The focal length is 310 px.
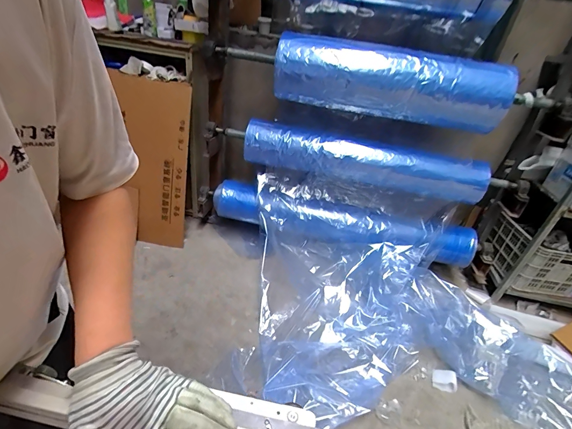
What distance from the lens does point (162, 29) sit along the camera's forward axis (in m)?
1.609

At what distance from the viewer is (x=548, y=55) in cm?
175.3

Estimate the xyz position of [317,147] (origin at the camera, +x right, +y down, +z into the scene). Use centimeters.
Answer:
(15.6, -33.3, 152.9)

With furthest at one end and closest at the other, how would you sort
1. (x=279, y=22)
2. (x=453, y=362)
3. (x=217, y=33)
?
(x=279, y=22), (x=217, y=33), (x=453, y=362)

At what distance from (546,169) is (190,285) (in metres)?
1.973

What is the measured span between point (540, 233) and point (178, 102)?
6.493 feet

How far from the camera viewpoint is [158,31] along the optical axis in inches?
63.36

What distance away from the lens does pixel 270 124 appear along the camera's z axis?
1608mm

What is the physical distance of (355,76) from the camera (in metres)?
1.287

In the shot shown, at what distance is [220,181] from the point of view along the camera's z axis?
190.0cm

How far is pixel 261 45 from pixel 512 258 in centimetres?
190.1

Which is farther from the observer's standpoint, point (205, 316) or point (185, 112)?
point (185, 112)

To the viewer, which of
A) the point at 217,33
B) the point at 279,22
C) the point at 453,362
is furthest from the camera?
the point at 279,22

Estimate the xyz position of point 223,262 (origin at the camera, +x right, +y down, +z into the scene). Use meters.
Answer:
(-0.363, 0.276, 1.782)

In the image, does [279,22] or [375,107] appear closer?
[375,107]

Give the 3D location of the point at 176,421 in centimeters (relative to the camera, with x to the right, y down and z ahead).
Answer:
(-10.1, 19.0, 28.3)

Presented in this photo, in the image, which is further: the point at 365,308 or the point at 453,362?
the point at 365,308

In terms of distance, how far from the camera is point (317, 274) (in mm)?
1747

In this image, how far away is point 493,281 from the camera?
6.022ft

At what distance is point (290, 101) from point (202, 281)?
3.475ft

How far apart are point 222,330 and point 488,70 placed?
1618 millimetres

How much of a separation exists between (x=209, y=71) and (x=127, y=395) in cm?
160.0

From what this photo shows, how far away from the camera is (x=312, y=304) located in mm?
1616
